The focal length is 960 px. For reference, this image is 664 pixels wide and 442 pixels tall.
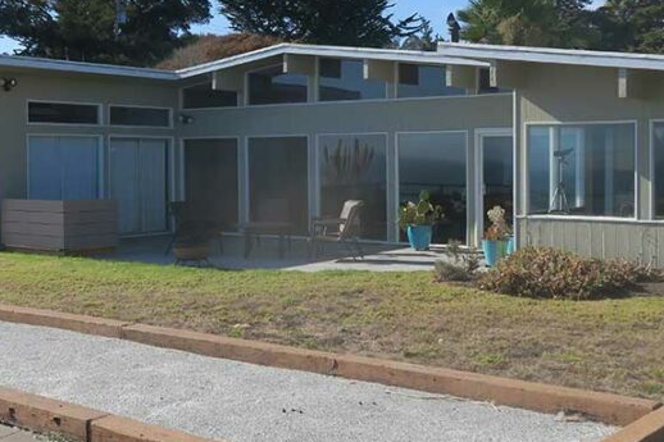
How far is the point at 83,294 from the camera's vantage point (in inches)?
398

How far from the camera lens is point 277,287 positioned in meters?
10.3

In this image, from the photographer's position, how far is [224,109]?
17.1 m

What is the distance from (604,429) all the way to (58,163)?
1226cm

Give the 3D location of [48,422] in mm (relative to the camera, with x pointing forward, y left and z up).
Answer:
(5530, 1653, -1169)

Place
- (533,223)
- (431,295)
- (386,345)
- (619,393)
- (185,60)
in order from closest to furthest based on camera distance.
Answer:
(619,393)
(386,345)
(431,295)
(533,223)
(185,60)

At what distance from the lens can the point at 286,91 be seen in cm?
1637

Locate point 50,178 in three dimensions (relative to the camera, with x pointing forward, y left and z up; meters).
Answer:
(15.77, 4.71, 0.71)

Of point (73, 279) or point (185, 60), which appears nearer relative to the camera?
point (73, 279)

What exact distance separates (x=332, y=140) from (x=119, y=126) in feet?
12.7

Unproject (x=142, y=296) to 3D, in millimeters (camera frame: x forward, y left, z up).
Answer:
(9900, 1972, -786)

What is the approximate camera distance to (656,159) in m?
11.3

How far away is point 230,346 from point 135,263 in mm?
6139

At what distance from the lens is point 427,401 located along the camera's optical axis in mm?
6057

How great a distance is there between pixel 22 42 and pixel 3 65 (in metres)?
31.0

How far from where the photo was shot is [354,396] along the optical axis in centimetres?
620

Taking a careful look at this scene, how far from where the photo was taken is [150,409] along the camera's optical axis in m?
5.90

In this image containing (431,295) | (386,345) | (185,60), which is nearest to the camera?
(386,345)

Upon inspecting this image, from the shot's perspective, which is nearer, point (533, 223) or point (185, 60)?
point (533, 223)

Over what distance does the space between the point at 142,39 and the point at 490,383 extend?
37609 mm

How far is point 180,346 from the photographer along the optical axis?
25.1 ft

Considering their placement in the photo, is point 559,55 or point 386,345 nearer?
point 386,345

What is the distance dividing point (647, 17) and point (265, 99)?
28365 millimetres
